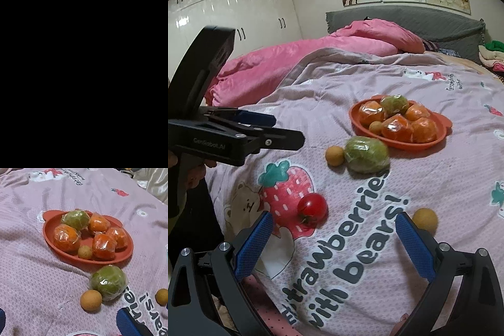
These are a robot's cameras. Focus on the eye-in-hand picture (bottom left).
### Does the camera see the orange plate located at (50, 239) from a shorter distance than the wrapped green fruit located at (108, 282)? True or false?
False.

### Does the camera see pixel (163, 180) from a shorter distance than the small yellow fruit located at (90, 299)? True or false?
False.

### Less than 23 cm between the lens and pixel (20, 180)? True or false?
False.

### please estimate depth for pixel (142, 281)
About 21.7 cm.

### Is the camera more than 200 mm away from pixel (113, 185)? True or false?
True.

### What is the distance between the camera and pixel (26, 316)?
About 13.3 cm.

